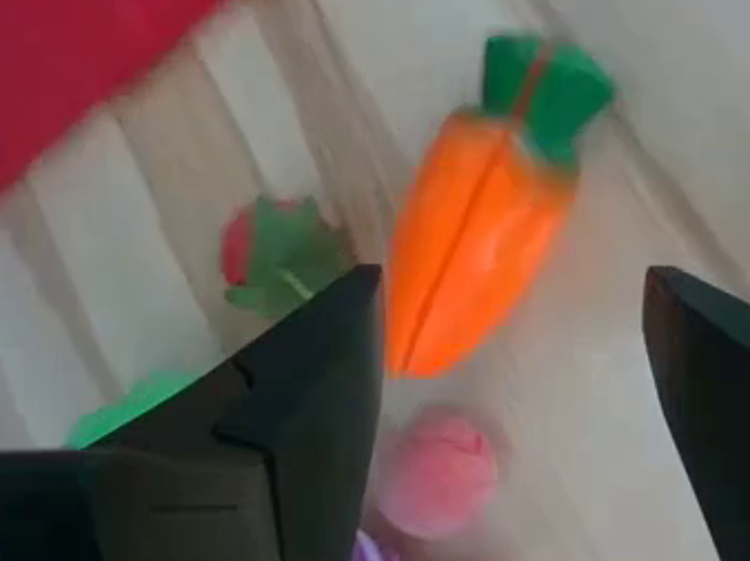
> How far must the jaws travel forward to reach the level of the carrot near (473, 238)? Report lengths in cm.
4.8 cm.
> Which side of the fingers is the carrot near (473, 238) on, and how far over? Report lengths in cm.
About 0.9 cm to the left.
